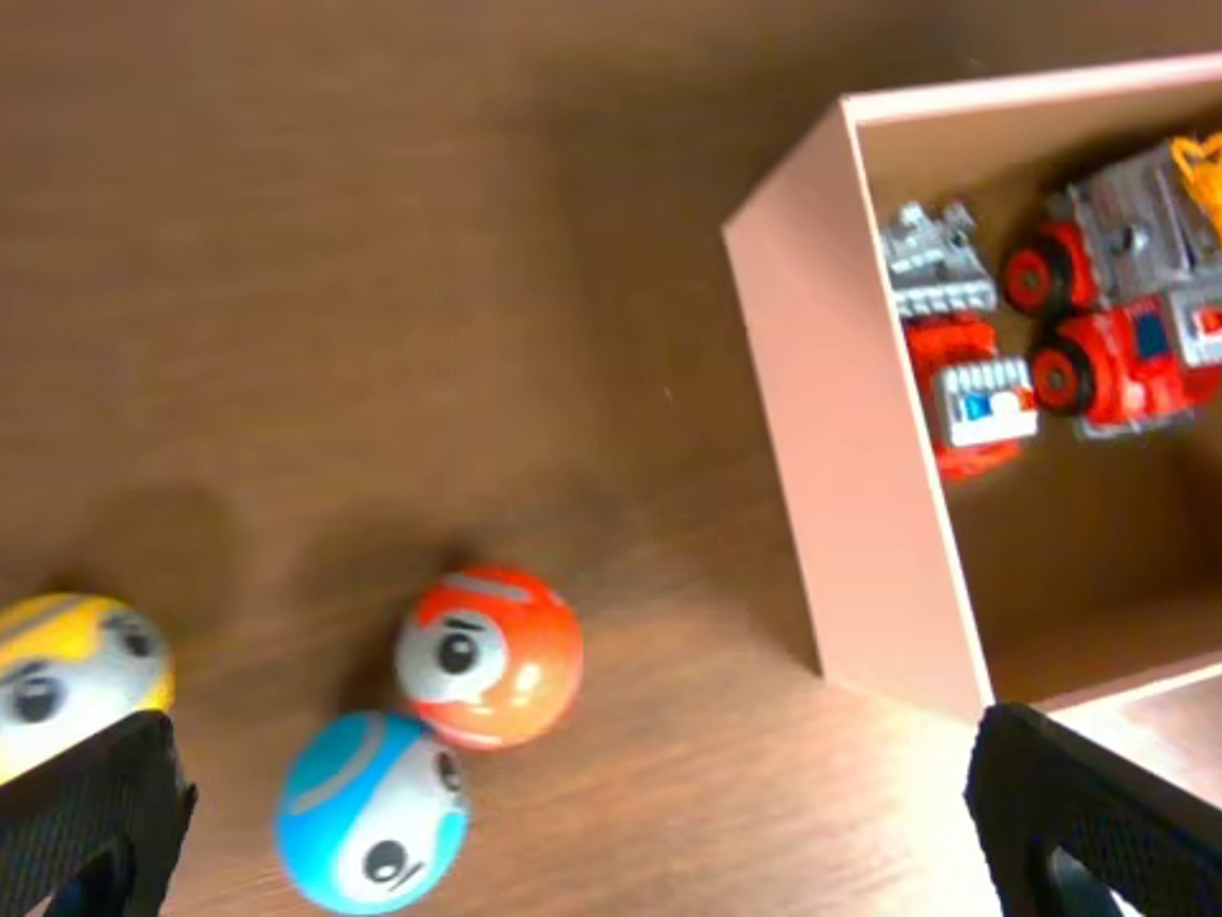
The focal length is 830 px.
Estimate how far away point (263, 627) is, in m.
0.292
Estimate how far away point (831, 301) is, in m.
0.267
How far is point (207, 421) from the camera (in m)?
0.297
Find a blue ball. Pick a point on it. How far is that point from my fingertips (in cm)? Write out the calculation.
Where the fingertips would meet: at (578, 753), depth ≈ 9.5 cm
Blue ball: at (370, 806), depth ≈ 23.5 cm
Ahead = object depth - fingertip depth = 23.5 - 9.5 = 14.0 cm
Right of the fingertips ≈ -6.1 cm
Down from the fingertips ≈ 6.5 cm
Total distance = √(ahead² + right² + down²) = √(14.0² + (-6.1)² + 6.5²) = 16.6 cm
